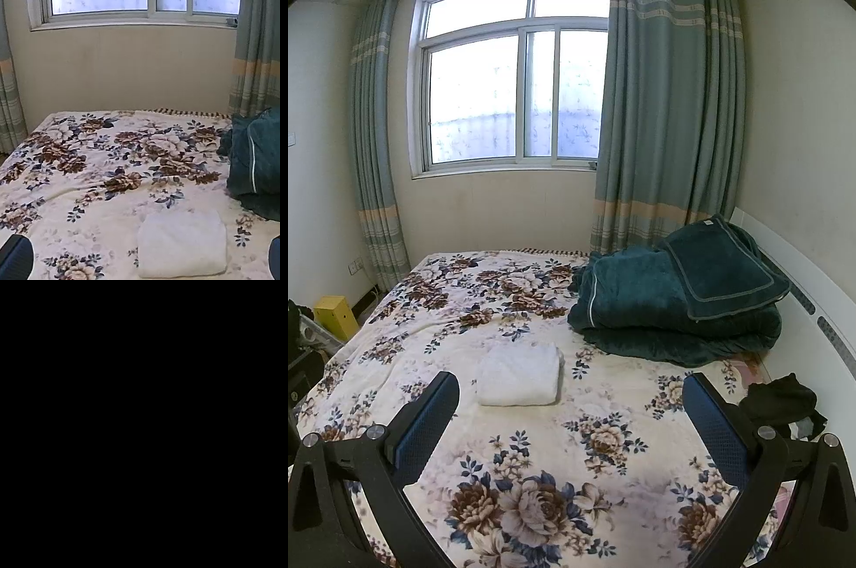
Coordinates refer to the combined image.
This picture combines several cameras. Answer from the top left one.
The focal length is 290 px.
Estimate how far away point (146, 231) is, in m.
0.75
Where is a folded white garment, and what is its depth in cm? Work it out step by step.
Pixel: (182, 251)
Opposite edges: (137, 243), (226, 241)
Span in pixels = sqrt((226 - 137)^2 + (243 - 241)^2) = 89 px
Physical span ≈ 22.7 cm
Depth = focal length * physical span / span in pixels = 290 * 22.7 / 89 = 74.0 cm
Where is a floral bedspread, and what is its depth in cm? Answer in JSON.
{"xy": [100, 190], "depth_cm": 93.9}
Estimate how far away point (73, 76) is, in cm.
165.0
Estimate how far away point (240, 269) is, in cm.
66.2
